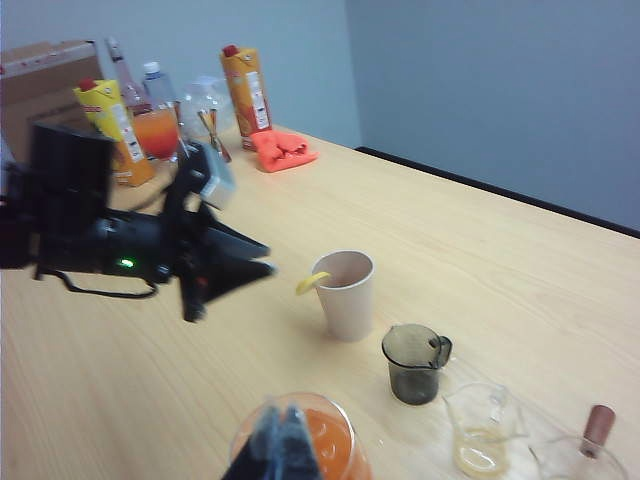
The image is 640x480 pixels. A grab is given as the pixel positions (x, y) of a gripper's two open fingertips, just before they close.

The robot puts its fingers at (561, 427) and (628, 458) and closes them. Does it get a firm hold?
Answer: Yes

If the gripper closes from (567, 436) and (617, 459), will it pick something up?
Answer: Yes

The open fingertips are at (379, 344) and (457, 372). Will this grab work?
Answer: Yes

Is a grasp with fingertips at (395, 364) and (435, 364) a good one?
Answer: No

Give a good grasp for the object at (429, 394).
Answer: [[374, 364], [458, 364]]

